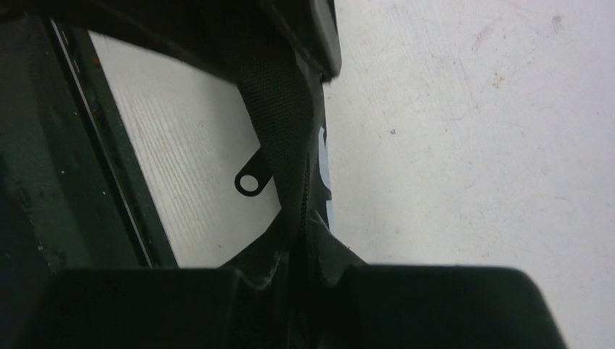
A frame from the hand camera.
> distance from camera to point (159, 155) in inches? Digits only.
10
> please estimate depth for point (51, 139)
(in inches) Digits only.
10
> How far does point (74, 48) lie from the point of view of this shot in inches? Digits only.
10
